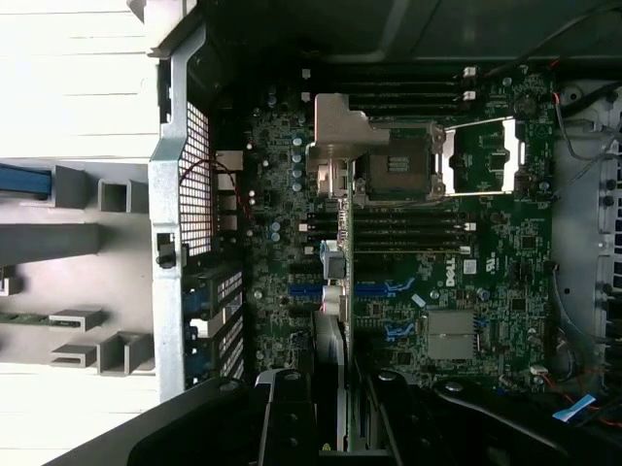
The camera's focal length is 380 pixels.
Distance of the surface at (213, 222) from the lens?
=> 12.9 inches.
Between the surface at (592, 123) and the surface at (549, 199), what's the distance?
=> 3.6 inches.
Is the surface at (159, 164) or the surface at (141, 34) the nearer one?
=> The surface at (159, 164).
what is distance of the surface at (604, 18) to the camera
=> 10.6 inches.
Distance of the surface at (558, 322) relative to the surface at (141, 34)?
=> 19.2 inches.
